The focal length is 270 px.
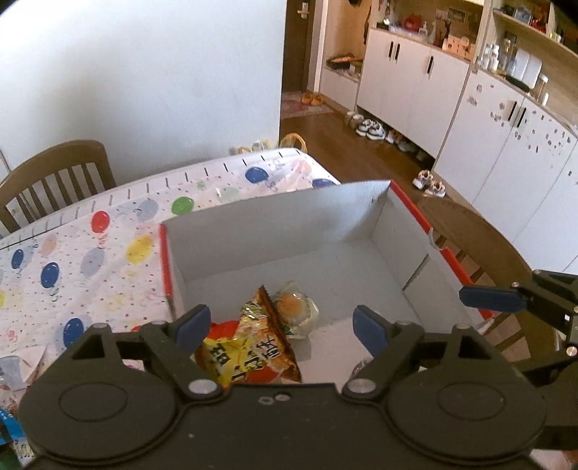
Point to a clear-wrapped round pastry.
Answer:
(294,307)

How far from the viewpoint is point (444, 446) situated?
35mm

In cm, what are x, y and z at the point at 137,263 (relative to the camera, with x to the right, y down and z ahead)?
(-20.4, 2.3, 33.6)

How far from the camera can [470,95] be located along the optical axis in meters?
1.19

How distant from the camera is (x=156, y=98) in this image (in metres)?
0.85

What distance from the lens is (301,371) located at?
0.26 meters

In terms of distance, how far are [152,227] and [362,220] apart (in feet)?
1.01

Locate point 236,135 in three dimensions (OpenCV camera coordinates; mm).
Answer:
(-221, -513, 1156)

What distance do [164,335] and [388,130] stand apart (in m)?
2.44

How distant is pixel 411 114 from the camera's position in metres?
1.69

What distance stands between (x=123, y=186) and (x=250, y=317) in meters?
0.39

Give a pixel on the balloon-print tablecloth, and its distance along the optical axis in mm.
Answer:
(72, 253), 335 mm

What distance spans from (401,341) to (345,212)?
0.26 metres

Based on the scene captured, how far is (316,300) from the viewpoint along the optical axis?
1.048 feet

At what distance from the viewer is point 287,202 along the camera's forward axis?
29.0cm

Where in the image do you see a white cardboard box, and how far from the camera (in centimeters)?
(274,231), 31.4 centimeters

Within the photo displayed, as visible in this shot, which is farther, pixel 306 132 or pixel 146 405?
pixel 306 132

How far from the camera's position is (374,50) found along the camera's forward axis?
1.68m

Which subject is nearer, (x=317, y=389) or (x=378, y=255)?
(x=317, y=389)

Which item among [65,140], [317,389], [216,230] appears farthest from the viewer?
[65,140]

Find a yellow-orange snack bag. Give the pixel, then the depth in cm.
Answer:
[252,343], 22.7 cm
